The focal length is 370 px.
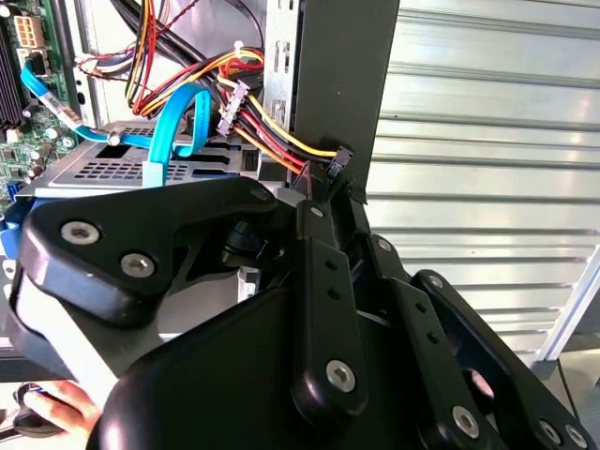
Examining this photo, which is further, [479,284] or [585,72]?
[479,284]

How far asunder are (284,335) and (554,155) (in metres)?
0.42

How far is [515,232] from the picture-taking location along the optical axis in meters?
0.42

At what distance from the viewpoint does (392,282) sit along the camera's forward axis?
10.3cm

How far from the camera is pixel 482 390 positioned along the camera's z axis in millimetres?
97

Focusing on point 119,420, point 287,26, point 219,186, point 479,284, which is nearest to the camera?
point 119,420

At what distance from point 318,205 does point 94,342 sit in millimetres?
82

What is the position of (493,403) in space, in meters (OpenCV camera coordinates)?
(0.049, 0.046, 0.093)

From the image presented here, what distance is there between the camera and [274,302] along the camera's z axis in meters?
0.08

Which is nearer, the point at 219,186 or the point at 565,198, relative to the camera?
the point at 219,186

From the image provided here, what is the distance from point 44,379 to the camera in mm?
206

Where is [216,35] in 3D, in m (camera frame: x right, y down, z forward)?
(-0.063, -0.143, 0.280)

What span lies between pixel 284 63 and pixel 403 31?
8.08 inches

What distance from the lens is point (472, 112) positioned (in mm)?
347

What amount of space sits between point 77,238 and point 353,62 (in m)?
0.12

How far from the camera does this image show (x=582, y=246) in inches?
17.62

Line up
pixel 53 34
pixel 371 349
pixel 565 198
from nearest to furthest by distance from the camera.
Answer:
1. pixel 371 349
2. pixel 53 34
3. pixel 565 198

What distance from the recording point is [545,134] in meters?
0.37

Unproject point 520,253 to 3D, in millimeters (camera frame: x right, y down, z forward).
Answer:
(266, 36, 440)

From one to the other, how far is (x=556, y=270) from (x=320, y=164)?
17.54 inches

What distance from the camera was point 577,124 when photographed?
36.6 cm

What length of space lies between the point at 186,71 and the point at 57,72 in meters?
0.12

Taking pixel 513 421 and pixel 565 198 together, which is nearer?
pixel 513 421
